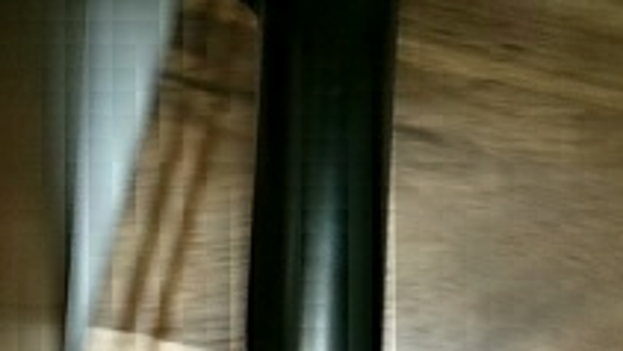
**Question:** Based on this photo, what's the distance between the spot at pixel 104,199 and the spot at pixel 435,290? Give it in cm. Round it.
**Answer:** 8cm

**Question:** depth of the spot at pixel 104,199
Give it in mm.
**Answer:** 203mm

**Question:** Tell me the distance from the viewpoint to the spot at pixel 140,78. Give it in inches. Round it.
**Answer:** 8in

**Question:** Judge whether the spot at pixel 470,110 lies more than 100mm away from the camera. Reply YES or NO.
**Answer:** YES

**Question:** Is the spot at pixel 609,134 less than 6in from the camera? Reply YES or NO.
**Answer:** NO

